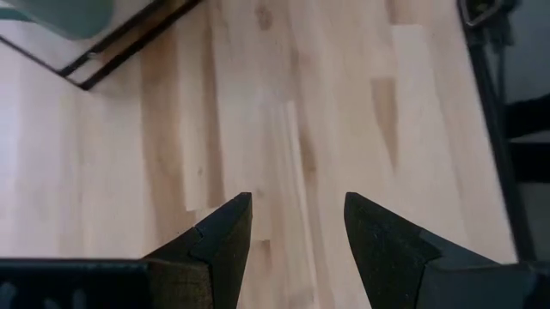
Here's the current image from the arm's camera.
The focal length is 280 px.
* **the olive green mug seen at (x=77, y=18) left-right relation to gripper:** left
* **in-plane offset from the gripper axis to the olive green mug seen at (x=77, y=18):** left: 0.20 m / up: 0.09 m
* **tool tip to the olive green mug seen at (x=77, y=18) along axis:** 0.19 m
